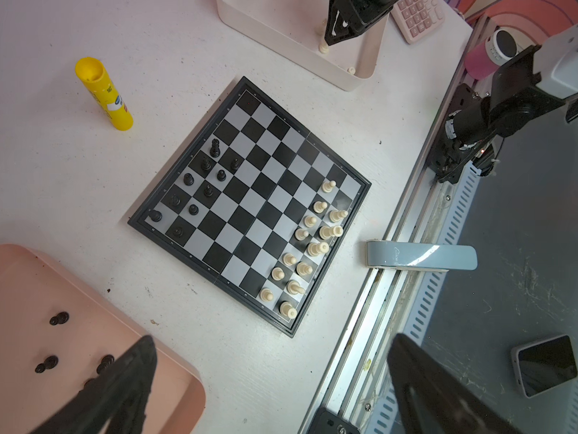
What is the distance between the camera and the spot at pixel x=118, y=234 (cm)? About 28.9 cm
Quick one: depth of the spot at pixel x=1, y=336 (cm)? About 23.9 cm
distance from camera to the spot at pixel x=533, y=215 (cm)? About 53.4 cm
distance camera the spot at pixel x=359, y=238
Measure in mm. About 400 mm
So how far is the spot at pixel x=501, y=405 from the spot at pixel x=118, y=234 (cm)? About 65.2 cm
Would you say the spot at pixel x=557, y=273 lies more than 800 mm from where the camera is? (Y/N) N
